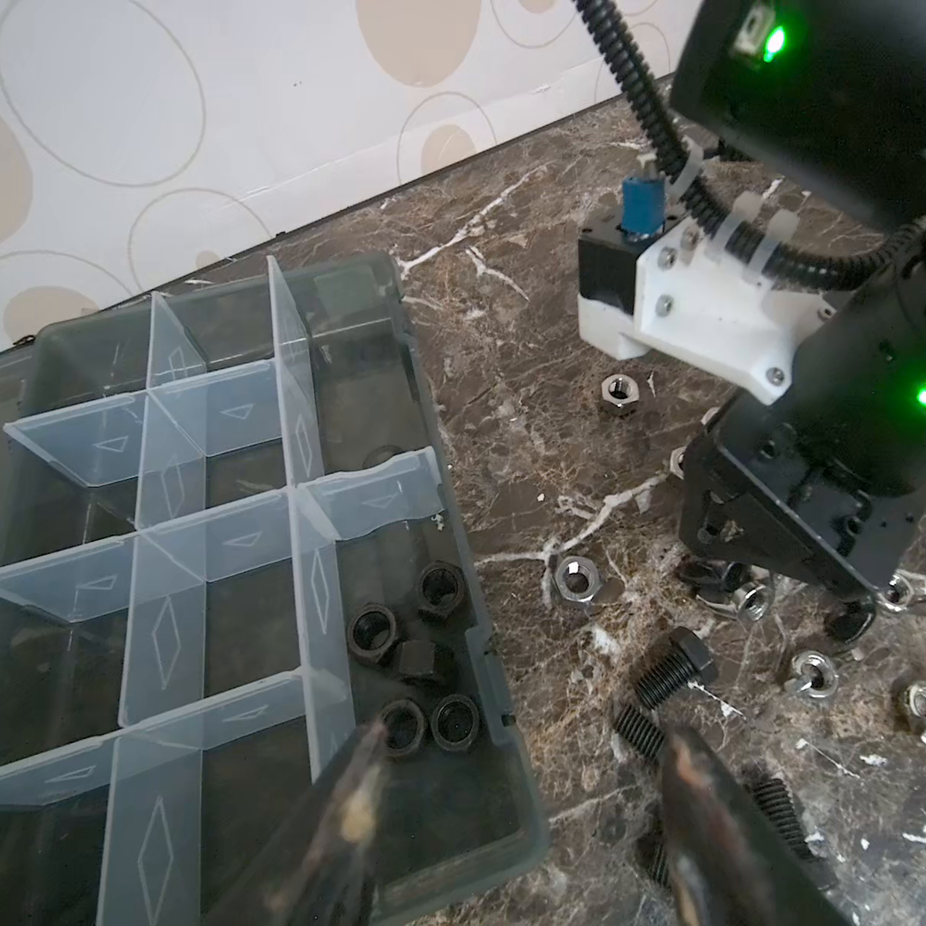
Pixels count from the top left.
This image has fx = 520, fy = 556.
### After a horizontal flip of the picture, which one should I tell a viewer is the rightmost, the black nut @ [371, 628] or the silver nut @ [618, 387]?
The black nut.

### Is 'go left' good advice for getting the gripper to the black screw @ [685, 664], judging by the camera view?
No.

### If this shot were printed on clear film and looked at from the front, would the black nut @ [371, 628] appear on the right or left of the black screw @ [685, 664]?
Left.

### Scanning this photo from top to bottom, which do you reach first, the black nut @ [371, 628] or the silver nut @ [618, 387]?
The silver nut.

